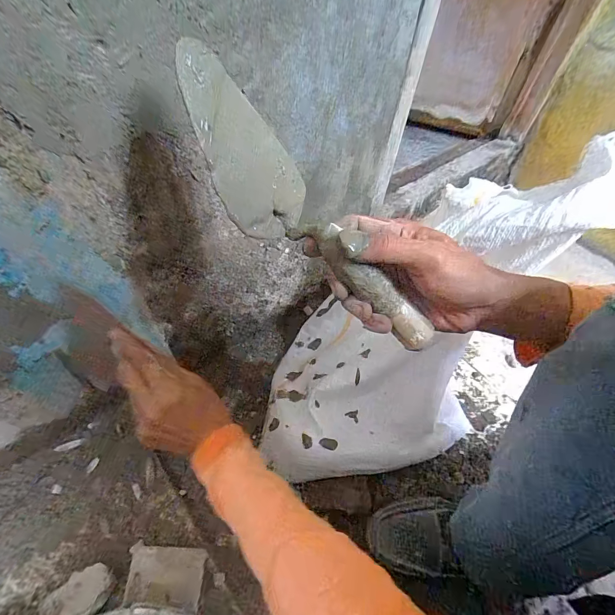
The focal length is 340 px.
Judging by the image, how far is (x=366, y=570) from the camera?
30.8 cm

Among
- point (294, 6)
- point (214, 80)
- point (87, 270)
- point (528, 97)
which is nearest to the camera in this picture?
point (214, 80)

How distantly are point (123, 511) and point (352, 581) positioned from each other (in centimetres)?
37.6

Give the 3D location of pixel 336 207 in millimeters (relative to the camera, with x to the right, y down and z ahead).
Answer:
(52, -180, 619)

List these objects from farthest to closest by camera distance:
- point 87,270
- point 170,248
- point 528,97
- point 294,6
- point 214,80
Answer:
point 528,97 → point 170,248 → point 87,270 → point 294,6 → point 214,80

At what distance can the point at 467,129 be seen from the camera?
1.052 m

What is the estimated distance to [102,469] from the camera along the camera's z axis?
54.1 centimetres

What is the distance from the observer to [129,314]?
0.474 meters

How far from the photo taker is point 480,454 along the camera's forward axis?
2.085ft

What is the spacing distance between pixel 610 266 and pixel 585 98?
1.533 ft

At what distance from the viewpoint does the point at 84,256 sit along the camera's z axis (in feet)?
1.239

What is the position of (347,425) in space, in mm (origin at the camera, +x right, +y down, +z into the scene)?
(64, 189, 547)

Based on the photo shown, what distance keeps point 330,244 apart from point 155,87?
0.214 m

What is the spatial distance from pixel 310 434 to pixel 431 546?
0.235m

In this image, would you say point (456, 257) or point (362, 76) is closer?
point (456, 257)

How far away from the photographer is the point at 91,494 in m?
0.518

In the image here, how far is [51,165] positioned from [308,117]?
0.962ft

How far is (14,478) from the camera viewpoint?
515 mm

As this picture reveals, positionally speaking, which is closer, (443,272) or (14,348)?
(443,272)

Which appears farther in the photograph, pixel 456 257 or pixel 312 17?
pixel 312 17

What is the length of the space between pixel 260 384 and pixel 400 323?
0.464m

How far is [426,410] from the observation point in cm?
56.9

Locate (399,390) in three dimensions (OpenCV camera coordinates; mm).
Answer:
(150, 136, 559)
